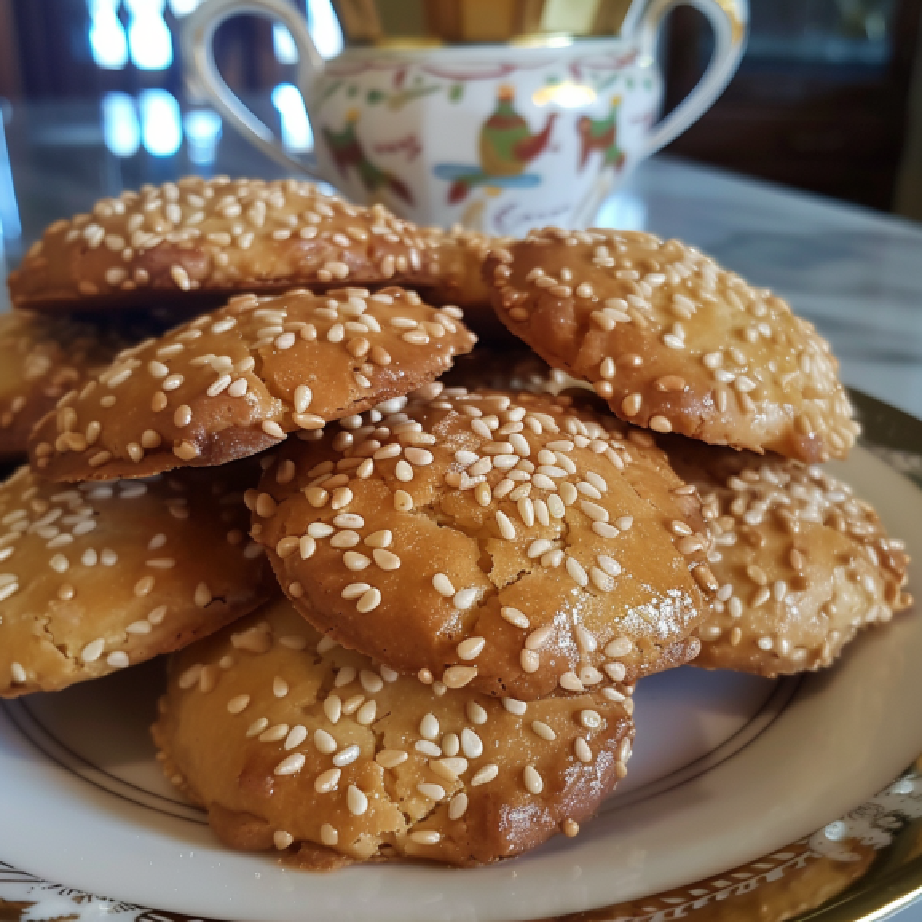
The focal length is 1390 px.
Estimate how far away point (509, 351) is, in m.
0.228
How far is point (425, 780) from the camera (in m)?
0.188
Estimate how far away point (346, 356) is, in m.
0.194
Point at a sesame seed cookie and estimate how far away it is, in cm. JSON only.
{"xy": [374, 753], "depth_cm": 18.9}
